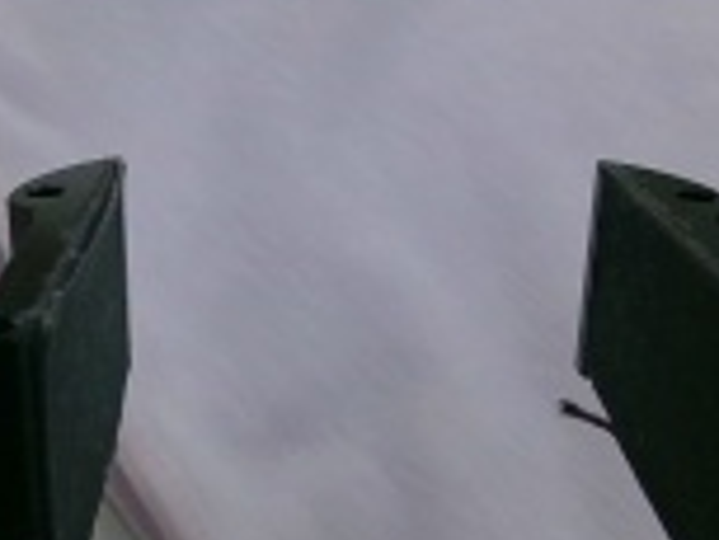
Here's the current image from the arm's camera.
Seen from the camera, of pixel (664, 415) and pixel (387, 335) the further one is pixel (387, 335).
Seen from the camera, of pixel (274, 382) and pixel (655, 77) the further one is pixel (655, 77).
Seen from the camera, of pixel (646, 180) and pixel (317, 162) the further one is pixel (317, 162).
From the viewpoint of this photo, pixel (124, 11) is 22 centimetres away.
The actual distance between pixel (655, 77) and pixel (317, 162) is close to 12 centimetres.
